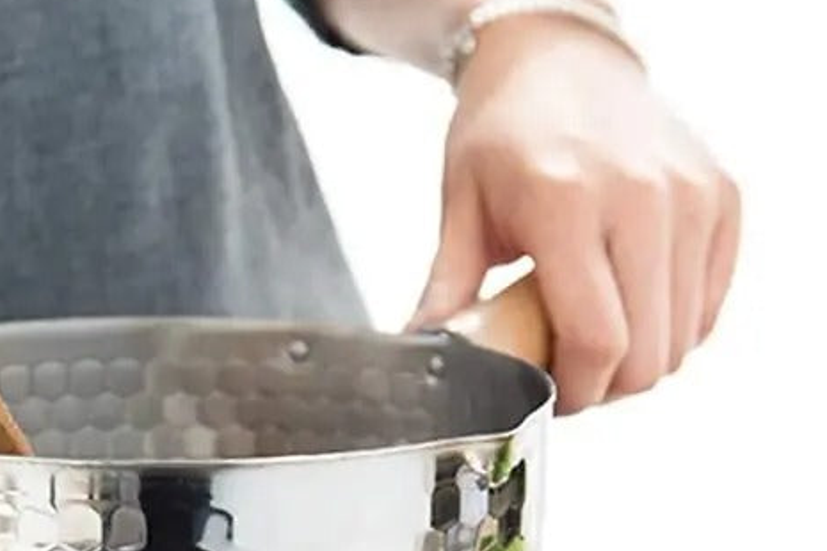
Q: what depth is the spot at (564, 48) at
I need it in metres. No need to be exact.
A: Somewhere near 1.37 metres.
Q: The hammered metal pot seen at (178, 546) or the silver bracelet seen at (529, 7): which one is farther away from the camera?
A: The silver bracelet lies farther out.
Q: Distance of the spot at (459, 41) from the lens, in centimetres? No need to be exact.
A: Estimated at 140 centimetres.
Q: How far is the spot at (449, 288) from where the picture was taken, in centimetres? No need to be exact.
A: Its depth is about 134 centimetres.
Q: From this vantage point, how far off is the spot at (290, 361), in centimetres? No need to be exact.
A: Roughly 127 centimetres.
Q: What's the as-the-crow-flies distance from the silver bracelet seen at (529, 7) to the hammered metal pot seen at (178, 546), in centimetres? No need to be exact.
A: Best guess: 35 centimetres.
